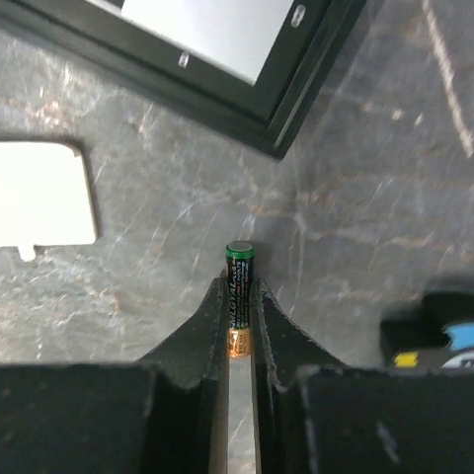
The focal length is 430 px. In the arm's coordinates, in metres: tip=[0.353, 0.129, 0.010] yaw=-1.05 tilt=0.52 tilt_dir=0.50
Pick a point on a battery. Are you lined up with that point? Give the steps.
Battery: pixel (240, 249)
Going straight down, the gripper lands at: (241, 282)
Gap right in the picture ≈ 0.000 m
Gap up in the picture ≈ 0.015 m
Picture right, in the arm's axes = (cos(yaw), sin(yaw)) = (cos(-1.05), sin(-1.05)) = (0.498, -0.867)
Picture up, in the arm's axes = (-sin(yaw), cos(yaw)) = (0.867, 0.498)
Move = gap right × picture right + gap up × picture up = 0.000 × (0.498, -0.867) + 0.015 × (0.867, 0.498) = (0.013, 0.007) m
Target = tip + move = (0.353, 0.129) + (0.013, 0.007) = (0.366, 0.136) m
Length of the move = √(0.013² + 0.007²) = 0.015 m
Lined up (within 0.02 m)? 0.015 < 0.02, so yes
